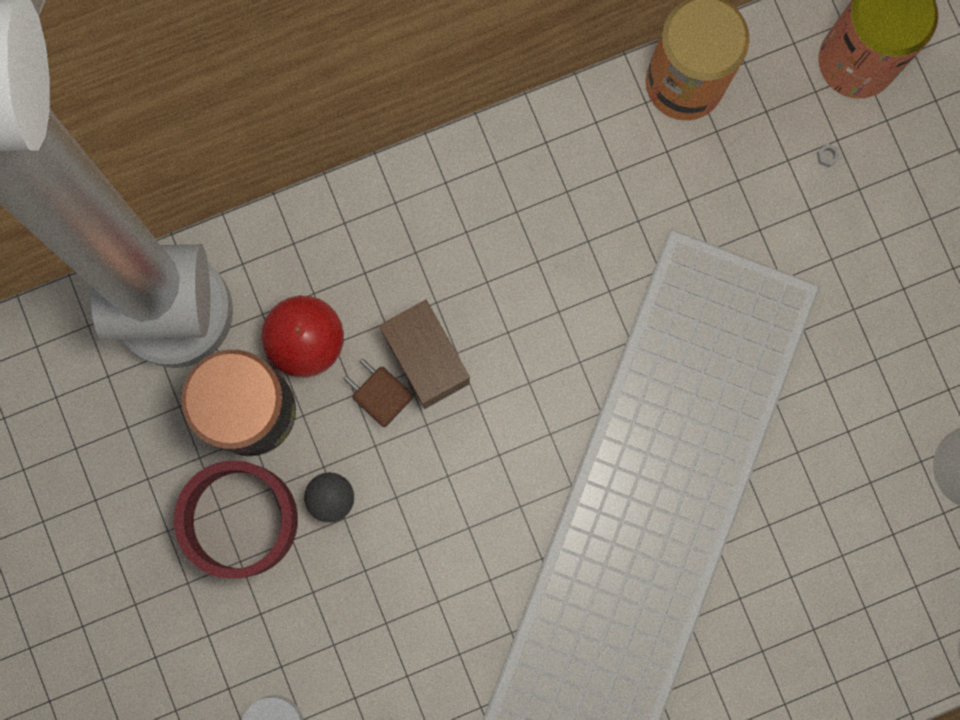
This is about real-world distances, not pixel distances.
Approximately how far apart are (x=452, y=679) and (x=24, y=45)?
2.282 feet

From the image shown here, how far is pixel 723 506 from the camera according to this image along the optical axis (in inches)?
49.28

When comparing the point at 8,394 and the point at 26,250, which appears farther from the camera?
the point at 26,250

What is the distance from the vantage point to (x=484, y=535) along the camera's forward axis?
4.148 ft

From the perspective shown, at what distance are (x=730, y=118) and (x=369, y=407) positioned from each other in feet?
1.254

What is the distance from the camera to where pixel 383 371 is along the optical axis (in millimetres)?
1262

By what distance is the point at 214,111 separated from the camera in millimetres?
2205

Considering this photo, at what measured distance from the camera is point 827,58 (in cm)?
127.9

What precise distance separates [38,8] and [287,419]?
1.714 feet

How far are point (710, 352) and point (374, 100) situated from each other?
105.9 cm

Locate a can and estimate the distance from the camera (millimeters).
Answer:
(238, 403), 1165 millimeters

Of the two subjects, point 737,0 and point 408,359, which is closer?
point 408,359

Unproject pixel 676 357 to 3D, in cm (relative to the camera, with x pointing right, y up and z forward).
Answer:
(15.8, 0.2, 126.5)

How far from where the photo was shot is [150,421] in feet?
4.175

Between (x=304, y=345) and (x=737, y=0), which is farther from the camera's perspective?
(x=737, y=0)

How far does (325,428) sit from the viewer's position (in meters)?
1.273

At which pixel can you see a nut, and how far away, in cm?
(832, 151), 130.0 cm

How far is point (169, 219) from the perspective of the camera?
2.187m

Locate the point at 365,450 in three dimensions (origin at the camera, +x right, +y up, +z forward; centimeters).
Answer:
(-9.2, -7.3, 127.1)
